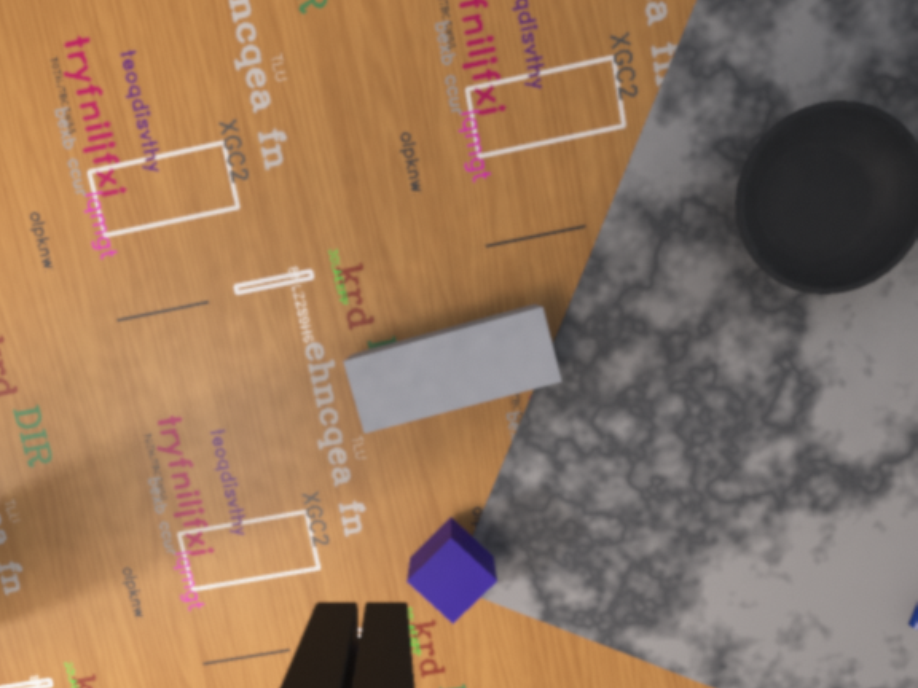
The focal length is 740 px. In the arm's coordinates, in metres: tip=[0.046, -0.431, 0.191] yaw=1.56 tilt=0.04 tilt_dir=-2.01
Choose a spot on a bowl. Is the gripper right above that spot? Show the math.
Bowl: pixel (829, 198)
Going straight down, the gripper lands at: (418, 407)
Error right in the picture ~ 0.194 m
Error up in the picture ~ 0.096 m
Picture right, in the arm's axes = (cos(yaw), sin(yaw)) = (cos(1.56), sin(1.56)) = (0.011, 1.000)
Picture up, in the arm's axes = (-sin(yaw), cos(yaw)) = (-1.000, 0.011)
Move = error right * picture right + error up * picture up = 0.194 * (0.011, 1.000) + 0.096 * (-1.000, 0.011) = (-0.094, 0.195) m
New position = tip + move = (0.046, -0.431) + (-0.094, 0.195) = (-0.048, -0.236) m
Distance to move = sqrt((-0.094)**2 + 0.195**2) = 0.216 m
Lined up (within 0.02 m)? 0.216 >= 0.02, so no
